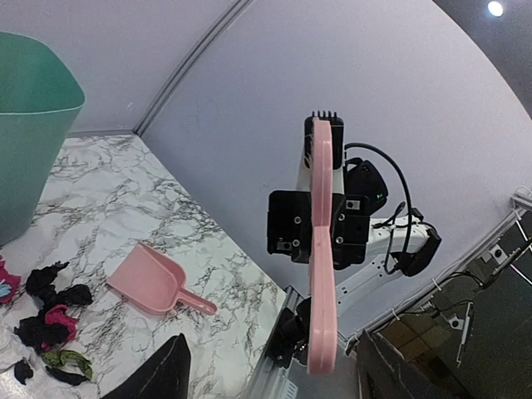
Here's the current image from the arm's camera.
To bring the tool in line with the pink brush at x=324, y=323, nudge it right.
